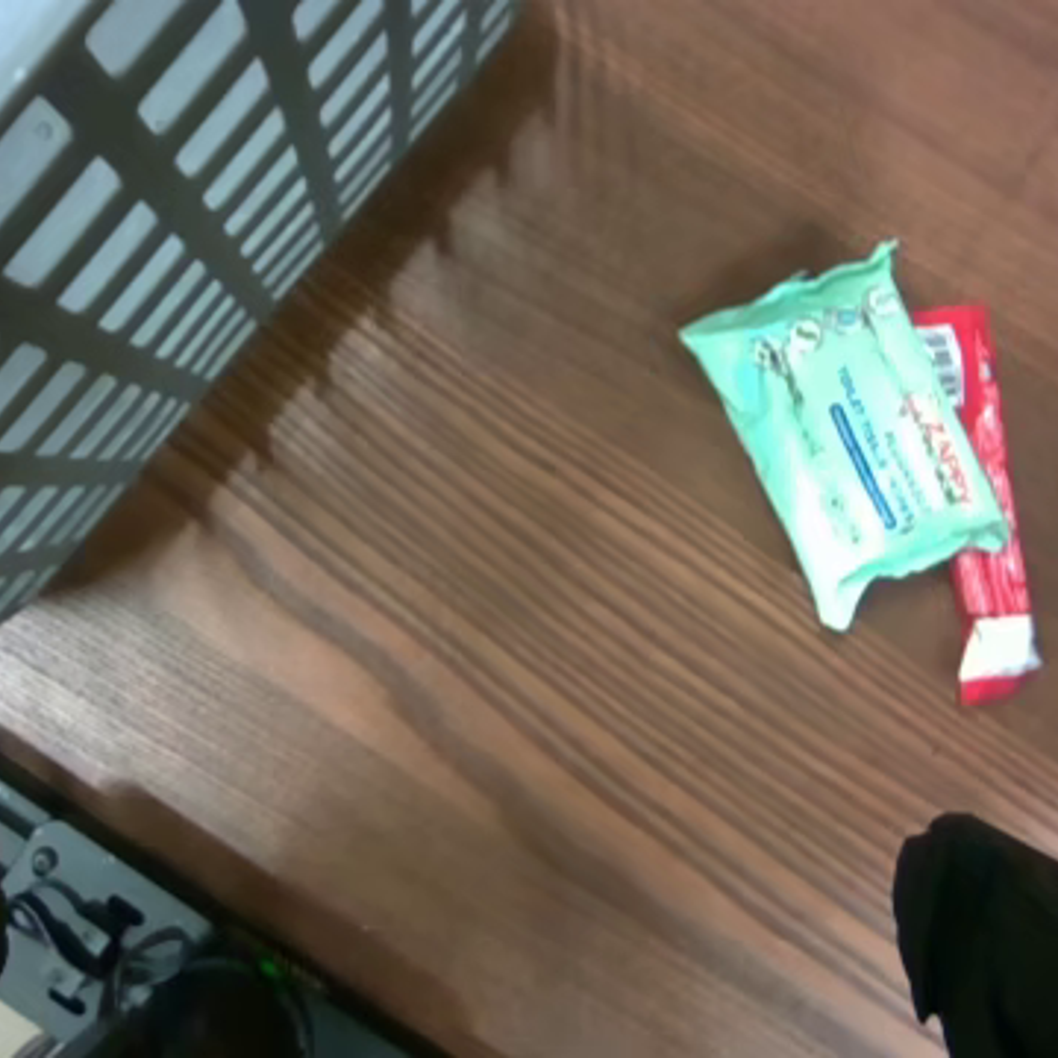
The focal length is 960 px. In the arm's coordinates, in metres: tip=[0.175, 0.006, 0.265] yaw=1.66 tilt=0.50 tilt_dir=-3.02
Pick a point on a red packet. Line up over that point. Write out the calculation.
Red packet: pixel (1000, 662)
Spot straight below the gripper: (471, 647)
Offset right in the picture ≈ 0.199 m
Offset up in the picture ≈ -0.002 m
Picture right, in the arm's axes = (cos(yaw), sin(yaw)) = (cos(1.66), sin(1.66)) = (-0.089, 0.996)
Picture up, in the arm's axes = (-sin(yaw), cos(yaw)) = (-0.996, -0.089)
Move = offset right × picture right + offset up × picture up = 0.199 × (-0.089, 0.996) + (-0.002) × (-0.996, -0.089) = (-0.016, 0.198) m
New position = tip + move = (0.175, 0.006) + (-0.016, 0.198) = (0.159, 0.204) m
Distance to move = √((-0.016)² + 0.198²) = 0.199 m
Lined up already (within 0.02 m)? 0.199 ≥ 0.02, so no
